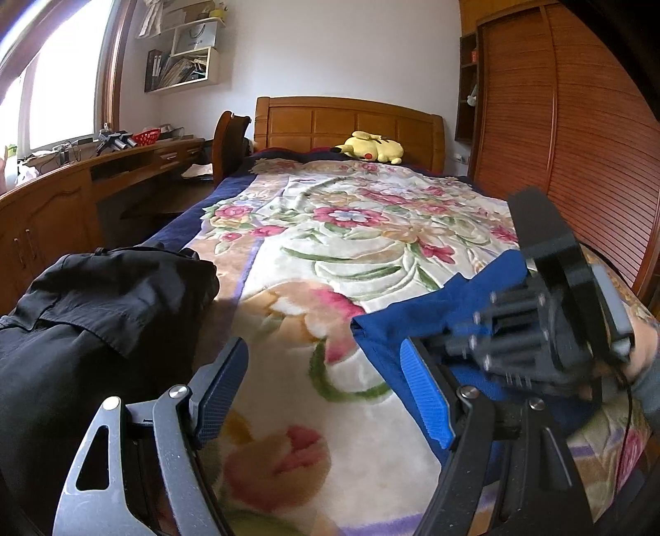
I need the actual distance from the point at (277, 113) to the point at (155, 145), not the on-screen one.
Around 0.86 meters
Which is the far one, the point at (155, 145) or the point at (277, 113)?
The point at (277, 113)
How far would I have to move to get from the point at (251, 151) to the point at (426, 138) in a straight line?
Around 1.29 meters
Work out which of the point at (401, 133) and the point at (340, 399) is closer to the camera.
The point at (340, 399)
What's the camera's distance to the point at (251, 151)?
Around 1.57 meters
